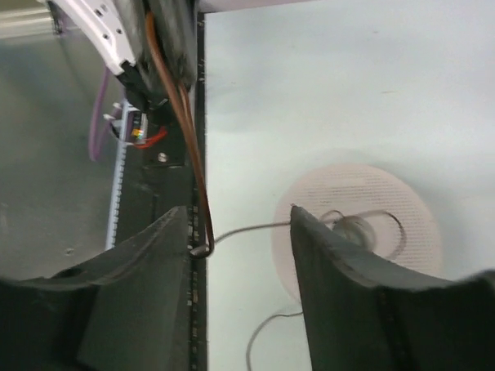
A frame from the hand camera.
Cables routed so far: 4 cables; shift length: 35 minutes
**Work out how far the gripper fingertips are from the point located at [384, 200]. Reply in plain English.**
Distance is 31.1 cm.

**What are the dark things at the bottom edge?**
The gripper's black fingers

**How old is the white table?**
The photo can't show how old the table is.

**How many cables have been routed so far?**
4 cables

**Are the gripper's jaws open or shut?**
Open

